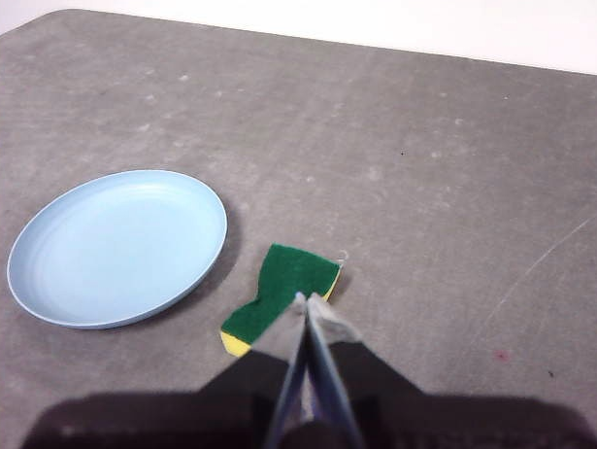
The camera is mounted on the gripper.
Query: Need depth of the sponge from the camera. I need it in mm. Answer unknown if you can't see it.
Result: I'd estimate 363 mm.
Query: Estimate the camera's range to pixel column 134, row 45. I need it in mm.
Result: Around 781 mm.
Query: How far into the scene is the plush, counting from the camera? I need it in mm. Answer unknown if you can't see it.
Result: unknown
